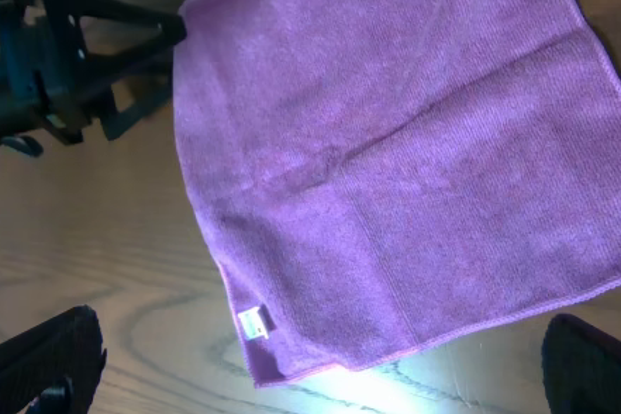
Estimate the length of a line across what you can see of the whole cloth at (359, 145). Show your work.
Actual size ≈ 29.3 cm
Endpoints: (192, 203), (610, 59)
Size in the image = √((610 − 192)² + (203 − 59)²) = 442 px
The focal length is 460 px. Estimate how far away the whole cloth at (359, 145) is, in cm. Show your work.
Distance = focal length × actual size / size in the image = 460 × 29.3 / 442 = 30.5 cm
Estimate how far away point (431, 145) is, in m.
0.287
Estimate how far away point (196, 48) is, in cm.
35.4
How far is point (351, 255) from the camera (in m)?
0.309
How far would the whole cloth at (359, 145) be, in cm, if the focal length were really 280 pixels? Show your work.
Distance = focal length × actual size / size in the image = 280 × 29.3 / 442 = 18.6 cm
